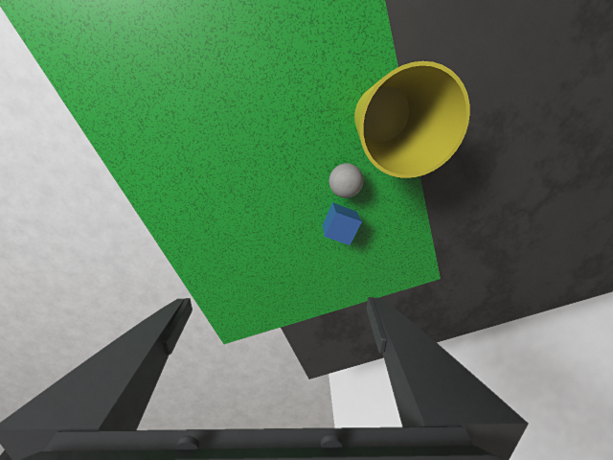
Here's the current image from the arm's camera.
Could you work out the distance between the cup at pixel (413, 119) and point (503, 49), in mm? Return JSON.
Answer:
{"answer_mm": 115}
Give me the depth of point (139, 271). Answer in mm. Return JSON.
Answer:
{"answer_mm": 1417}
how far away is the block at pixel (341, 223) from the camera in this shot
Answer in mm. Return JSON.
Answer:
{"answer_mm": 354}
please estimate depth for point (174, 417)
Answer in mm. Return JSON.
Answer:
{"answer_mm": 1883}
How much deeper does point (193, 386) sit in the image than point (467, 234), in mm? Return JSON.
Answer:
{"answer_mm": 1363}
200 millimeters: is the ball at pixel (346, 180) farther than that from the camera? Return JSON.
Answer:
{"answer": true}
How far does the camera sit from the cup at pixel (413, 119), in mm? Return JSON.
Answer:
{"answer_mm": 324}
